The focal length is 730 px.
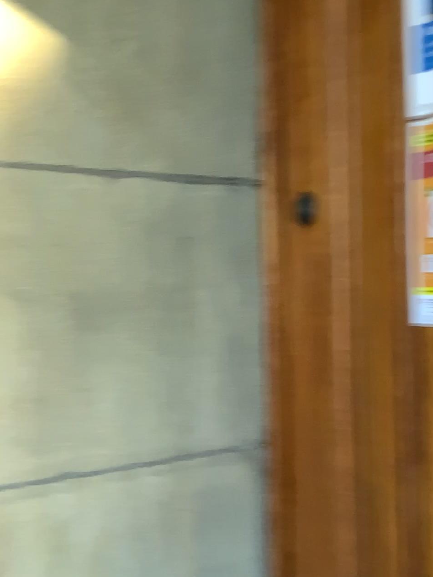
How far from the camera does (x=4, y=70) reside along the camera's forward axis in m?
1.16

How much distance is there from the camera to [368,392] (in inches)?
46.8

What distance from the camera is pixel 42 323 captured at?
119cm

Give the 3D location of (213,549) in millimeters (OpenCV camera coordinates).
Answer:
(-4, 480, 1343)

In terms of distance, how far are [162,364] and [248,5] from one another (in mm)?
699

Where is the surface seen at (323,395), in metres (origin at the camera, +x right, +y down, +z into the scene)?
(0.19, 0.19, 1.31)

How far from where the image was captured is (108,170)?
1.24m

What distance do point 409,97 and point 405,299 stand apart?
0.99 feet

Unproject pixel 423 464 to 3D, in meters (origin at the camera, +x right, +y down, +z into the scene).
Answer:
(0.30, 0.26, 1.06)

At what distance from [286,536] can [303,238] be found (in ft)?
1.87

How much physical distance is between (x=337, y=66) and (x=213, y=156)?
0.89 ft

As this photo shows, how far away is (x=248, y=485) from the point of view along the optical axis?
138cm

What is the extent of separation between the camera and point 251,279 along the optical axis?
1.39 m

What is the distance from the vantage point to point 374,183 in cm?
117

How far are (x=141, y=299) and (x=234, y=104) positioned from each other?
0.41 metres

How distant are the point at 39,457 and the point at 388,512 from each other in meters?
0.56

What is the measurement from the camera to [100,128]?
124 centimetres

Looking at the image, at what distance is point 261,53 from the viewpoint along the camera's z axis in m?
1.40

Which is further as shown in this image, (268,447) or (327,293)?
(268,447)
